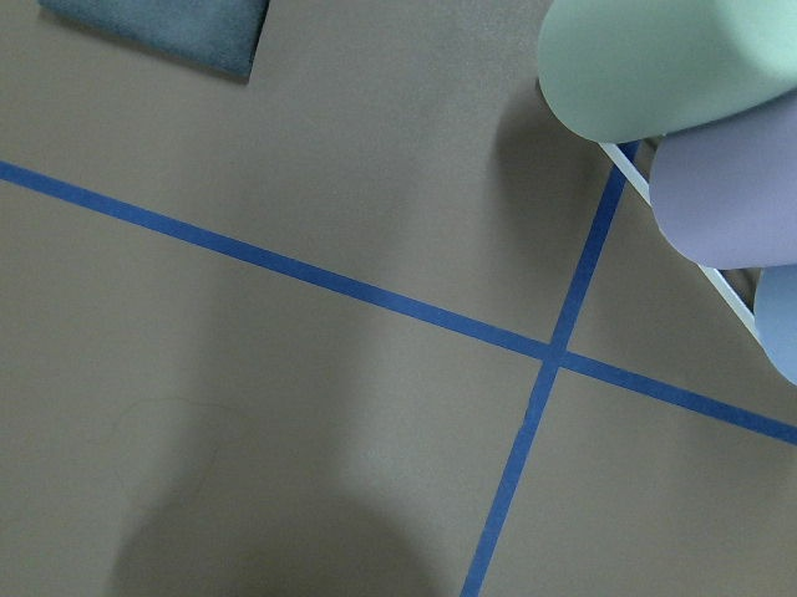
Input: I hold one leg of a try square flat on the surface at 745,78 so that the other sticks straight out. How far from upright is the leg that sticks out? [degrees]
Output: 79°.
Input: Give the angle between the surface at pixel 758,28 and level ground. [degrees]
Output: 14°.
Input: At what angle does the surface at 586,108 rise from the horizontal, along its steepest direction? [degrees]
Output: 84°.
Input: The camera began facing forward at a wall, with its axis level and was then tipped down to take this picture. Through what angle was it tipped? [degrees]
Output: 87°.
